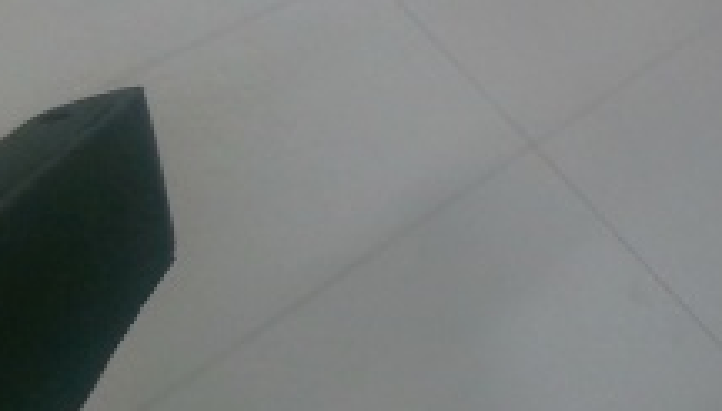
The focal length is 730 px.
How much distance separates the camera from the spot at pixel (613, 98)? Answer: 0.242 m
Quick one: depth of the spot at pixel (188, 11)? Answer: 0.252 m
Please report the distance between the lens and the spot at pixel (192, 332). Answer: 0.201 m
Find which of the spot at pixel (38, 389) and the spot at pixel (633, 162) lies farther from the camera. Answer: the spot at pixel (633, 162)
